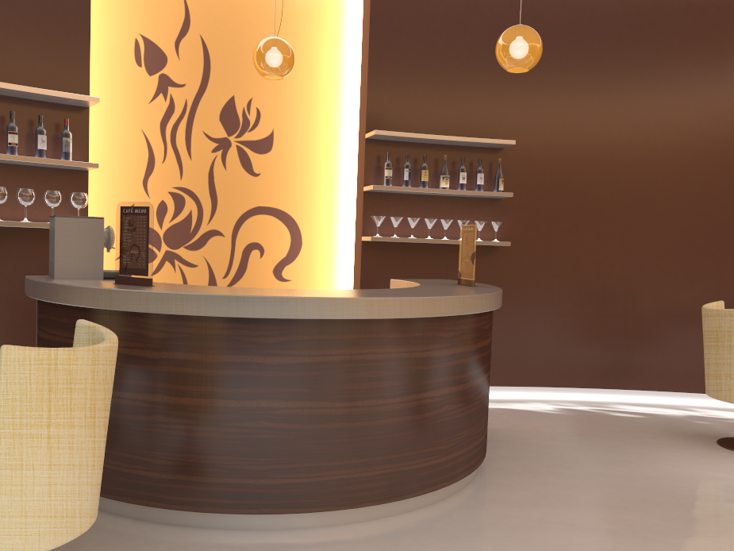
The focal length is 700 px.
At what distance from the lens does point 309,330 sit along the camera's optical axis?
3.21 m

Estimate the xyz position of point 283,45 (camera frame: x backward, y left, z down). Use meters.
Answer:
(-4.90, 0.58, -1.59)

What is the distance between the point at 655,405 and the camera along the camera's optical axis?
6.31 meters

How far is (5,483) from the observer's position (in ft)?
6.75

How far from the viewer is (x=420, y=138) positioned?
5.90 meters

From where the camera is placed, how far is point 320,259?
6.68m

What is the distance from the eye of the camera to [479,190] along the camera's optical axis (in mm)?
6110

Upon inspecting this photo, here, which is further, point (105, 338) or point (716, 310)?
point (716, 310)

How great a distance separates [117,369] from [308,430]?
3.10 ft

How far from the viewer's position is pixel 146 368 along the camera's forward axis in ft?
10.6

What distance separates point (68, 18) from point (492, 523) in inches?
168

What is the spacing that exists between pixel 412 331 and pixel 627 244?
3688 millimetres

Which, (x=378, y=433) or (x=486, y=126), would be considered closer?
(x=378, y=433)

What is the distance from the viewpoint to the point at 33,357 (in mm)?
2043

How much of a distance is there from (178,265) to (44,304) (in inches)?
96.1

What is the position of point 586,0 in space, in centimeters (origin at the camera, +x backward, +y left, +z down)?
(-630, -194, -244)

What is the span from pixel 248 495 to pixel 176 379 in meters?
0.62

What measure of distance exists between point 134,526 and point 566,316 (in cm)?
437

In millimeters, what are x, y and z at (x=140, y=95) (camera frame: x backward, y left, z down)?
(-5890, 1897, -1501)

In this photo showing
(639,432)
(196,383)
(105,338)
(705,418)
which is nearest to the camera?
(105,338)

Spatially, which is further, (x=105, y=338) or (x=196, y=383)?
(x=196, y=383)

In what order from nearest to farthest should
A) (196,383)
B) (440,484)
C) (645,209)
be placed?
(196,383), (440,484), (645,209)

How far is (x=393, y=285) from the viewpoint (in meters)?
5.07
